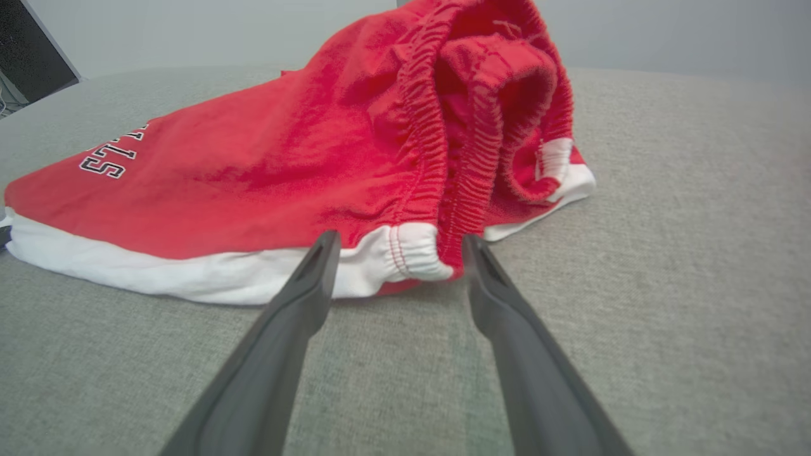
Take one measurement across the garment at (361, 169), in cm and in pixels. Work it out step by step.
Physical span ≈ 23.4 cm
Edges: (111, 286), (566, 75)
Apparent span = √((566 − 111)² + (286 − 75)²) = 502 px
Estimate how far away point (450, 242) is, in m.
0.120
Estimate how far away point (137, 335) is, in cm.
13.3
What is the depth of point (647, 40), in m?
0.488
